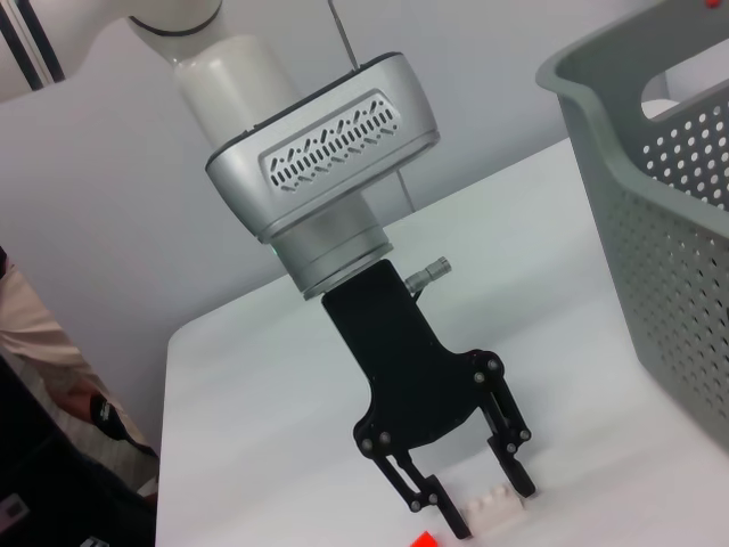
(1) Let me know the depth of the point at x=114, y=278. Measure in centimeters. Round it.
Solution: around 72 cm
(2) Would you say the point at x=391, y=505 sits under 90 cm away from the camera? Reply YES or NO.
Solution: YES
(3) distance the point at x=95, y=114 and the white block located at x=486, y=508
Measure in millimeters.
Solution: around 505 mm
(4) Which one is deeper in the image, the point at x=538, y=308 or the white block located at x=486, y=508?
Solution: the point at x=538, y=308
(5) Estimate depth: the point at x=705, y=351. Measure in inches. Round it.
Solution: around 12 in
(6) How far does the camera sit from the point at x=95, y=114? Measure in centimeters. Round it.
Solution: around 65 cm
